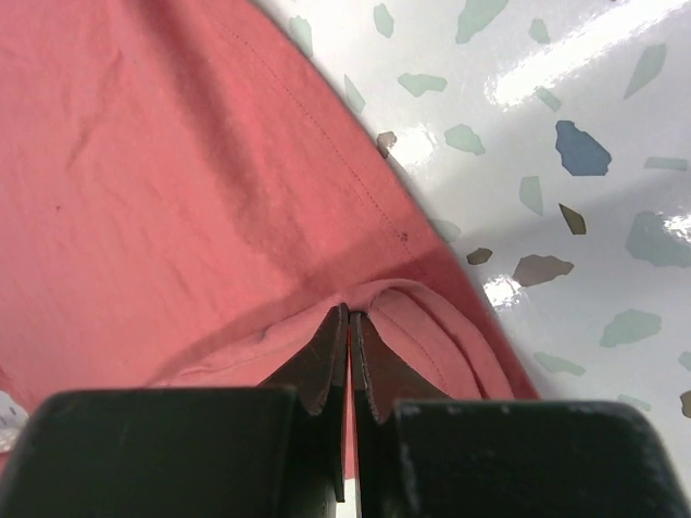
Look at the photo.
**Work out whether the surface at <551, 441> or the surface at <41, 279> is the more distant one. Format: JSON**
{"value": "surface at <41, 279>"}

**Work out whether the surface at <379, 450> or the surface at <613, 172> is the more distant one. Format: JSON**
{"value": "surface at <613, 172>"}

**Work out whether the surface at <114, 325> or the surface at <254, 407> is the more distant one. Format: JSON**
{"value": "surface at <114, 325>"}

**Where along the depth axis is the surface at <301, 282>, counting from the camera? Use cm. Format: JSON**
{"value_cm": 22.1}

